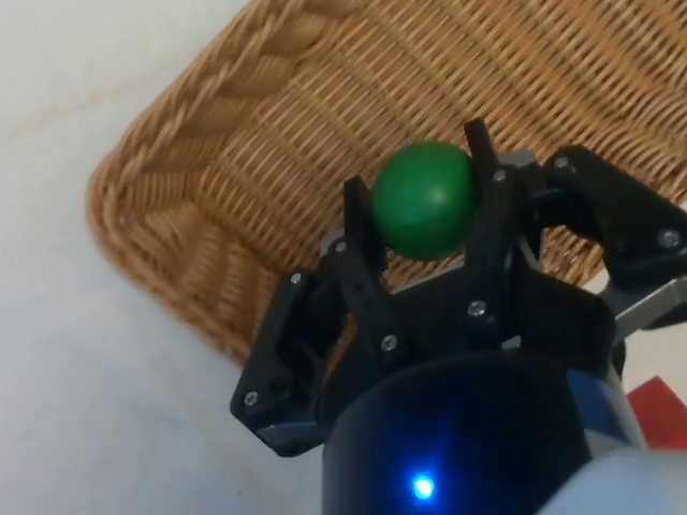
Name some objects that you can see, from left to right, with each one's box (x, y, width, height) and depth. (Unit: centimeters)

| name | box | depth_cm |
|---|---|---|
| brown wicker basket | [88, 0, 599, 362] | 33.0 |
| red object | [628, 377, 59, 71] | 42.2 |

